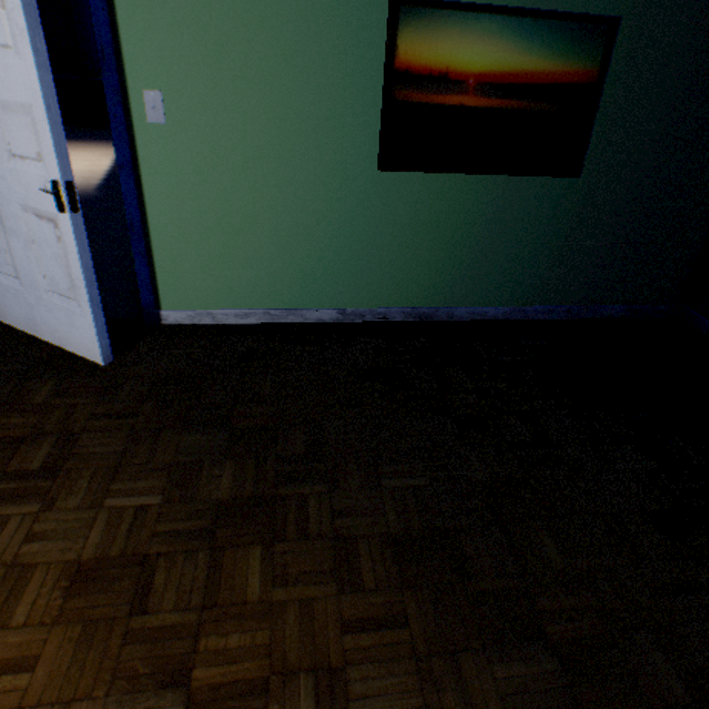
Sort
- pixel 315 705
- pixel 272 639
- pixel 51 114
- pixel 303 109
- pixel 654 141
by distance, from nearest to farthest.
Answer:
1. pixel 315 705
2. pixel 272 639
3. pixel 51 114
4. pixel 303 109
5. pixel 654 141

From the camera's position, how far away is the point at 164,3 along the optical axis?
257 centimetres

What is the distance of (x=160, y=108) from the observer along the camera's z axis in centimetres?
285

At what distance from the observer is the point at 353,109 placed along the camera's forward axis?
296 centimetres

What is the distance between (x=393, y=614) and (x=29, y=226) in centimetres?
282

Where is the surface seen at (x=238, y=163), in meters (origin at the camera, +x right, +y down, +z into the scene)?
(-0.73, -1.23, 3.07)

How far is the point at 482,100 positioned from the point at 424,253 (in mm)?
1095

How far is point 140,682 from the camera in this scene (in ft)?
5.66

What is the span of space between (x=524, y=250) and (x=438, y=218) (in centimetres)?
75

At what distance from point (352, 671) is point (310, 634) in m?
0.19

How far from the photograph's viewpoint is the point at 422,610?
6.38ft

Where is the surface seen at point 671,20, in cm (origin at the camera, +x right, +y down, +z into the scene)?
(201, -212, 285)

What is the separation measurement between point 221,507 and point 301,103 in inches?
91.5

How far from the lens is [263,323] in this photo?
371cm

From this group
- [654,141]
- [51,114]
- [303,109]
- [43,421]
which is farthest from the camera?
[654,141]

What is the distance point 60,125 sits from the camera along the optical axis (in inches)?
95.4

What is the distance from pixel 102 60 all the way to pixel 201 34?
1.89ft

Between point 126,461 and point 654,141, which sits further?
point 654,141

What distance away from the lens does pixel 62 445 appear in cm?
258

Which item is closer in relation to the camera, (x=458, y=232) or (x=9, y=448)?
(x=9, y=448)

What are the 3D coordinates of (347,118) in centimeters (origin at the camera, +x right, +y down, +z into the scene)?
(-4, -150, 299)

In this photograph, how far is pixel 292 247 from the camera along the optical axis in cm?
342

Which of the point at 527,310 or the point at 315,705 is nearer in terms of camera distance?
the point at 315,705
